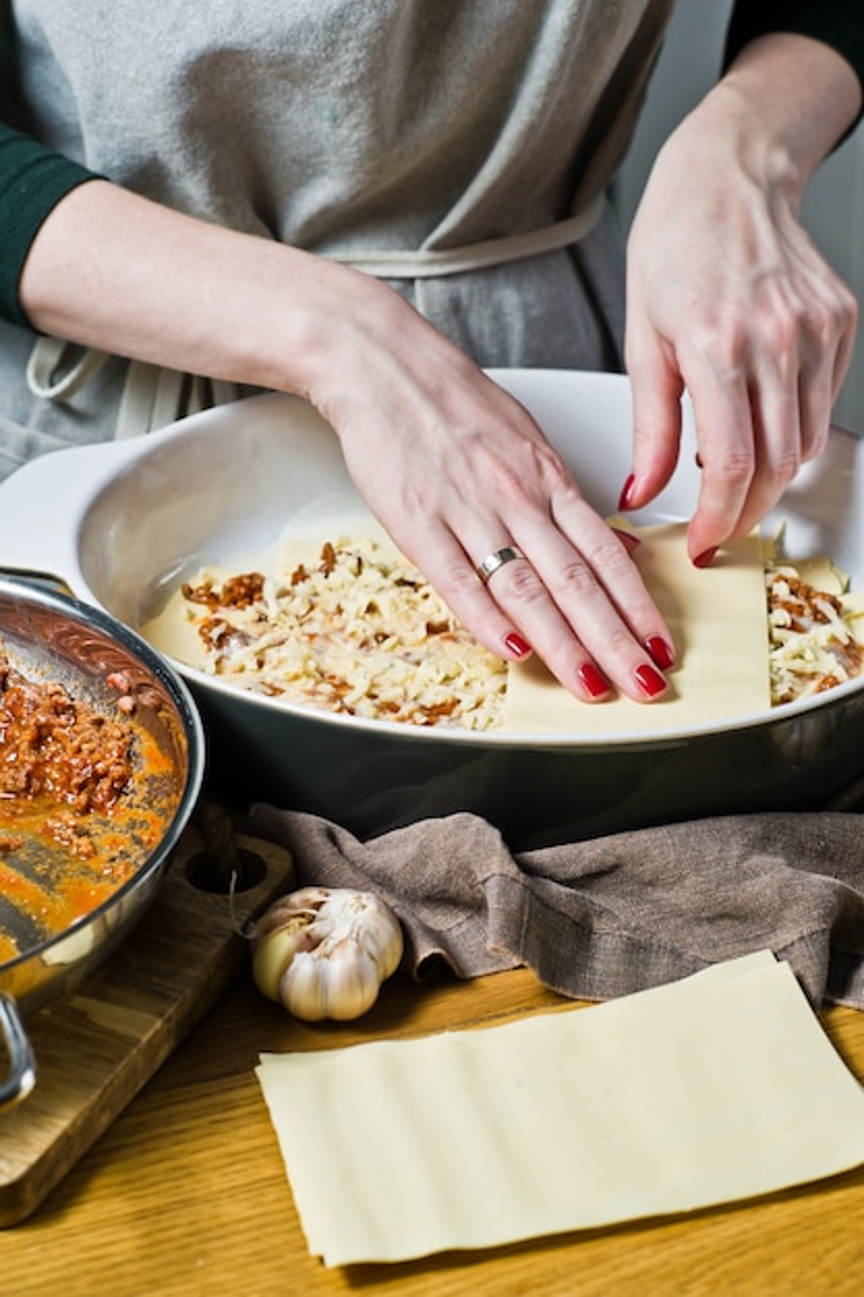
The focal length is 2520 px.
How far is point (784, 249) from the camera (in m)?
1.168
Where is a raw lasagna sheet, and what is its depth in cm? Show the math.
Position in the image: (701, 647)
Opposite edges: (516, 732), (763, 587)
Span in the image = sqrt((763 - 516)^2 + (732 - 587)^2) = 286 px
Real span ≈ 12.5 cm
Distance = focal length * real span / span in the image = 2520 * 12.5 / 286 = 110.1 cm
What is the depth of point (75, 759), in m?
1.017
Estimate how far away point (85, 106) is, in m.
1.211
